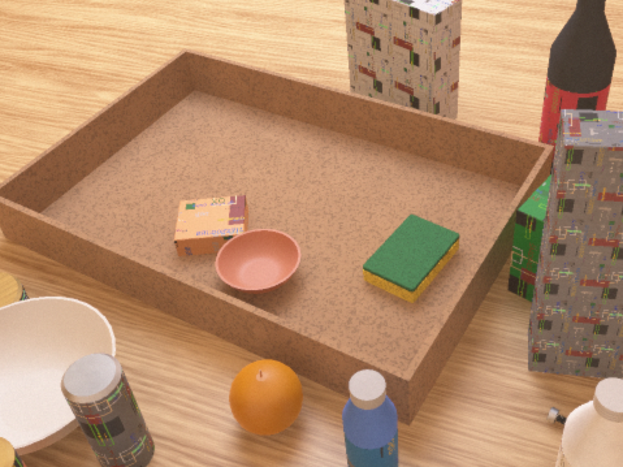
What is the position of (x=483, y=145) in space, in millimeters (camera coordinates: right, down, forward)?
(226, -116, 986)

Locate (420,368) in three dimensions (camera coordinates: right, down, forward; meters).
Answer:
(0.105, 0.129, 0.725)

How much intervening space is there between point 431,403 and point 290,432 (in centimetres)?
14.5

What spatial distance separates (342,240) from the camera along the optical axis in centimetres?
95.3

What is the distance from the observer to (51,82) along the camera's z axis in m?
1.309

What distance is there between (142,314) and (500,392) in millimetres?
416

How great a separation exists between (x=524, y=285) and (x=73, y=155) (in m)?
0.635

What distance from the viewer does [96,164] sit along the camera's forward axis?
3.639ft

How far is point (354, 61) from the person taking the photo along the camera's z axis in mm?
1138

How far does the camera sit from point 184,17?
1443 millimetres

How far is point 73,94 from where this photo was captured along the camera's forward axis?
1.274m

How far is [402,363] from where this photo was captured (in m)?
0.807

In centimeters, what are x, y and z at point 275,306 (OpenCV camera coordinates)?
(-4.2, 8.4, 88.3)

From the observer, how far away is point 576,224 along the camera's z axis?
2.096 ft

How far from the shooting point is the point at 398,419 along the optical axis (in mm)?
758
